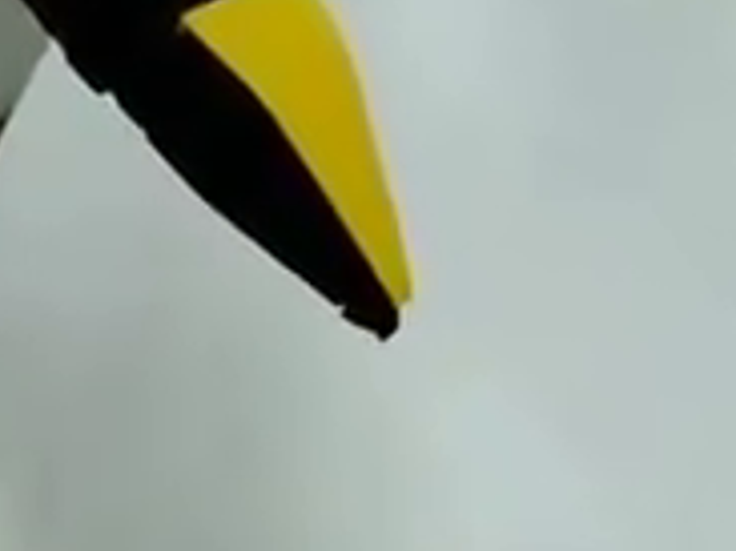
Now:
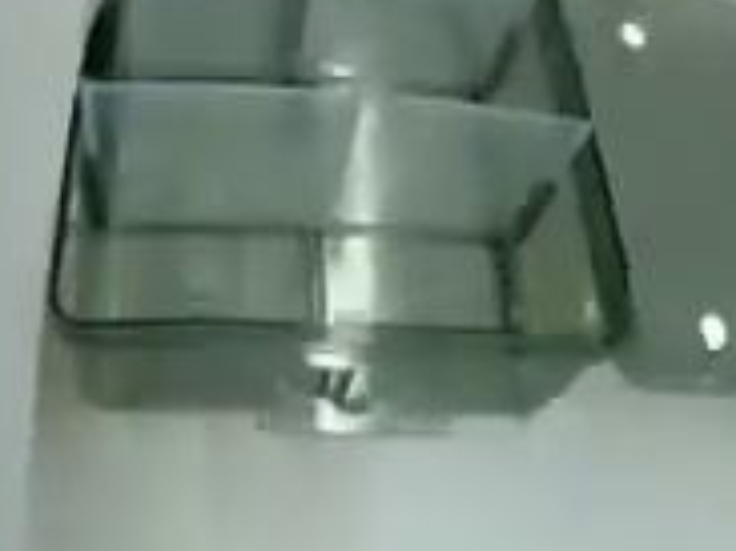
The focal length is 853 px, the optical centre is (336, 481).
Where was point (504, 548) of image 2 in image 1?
out of view
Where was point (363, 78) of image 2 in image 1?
out of view
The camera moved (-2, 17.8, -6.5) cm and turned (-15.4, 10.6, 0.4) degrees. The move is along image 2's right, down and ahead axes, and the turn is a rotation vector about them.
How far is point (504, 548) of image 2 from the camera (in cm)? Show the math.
In image 1: out of view, so can't triangulate
Depth ≈ 19.7 cm
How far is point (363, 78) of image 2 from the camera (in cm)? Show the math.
In image 1: out of view, so can't triangulate
Depth ≈ 22.7 cm
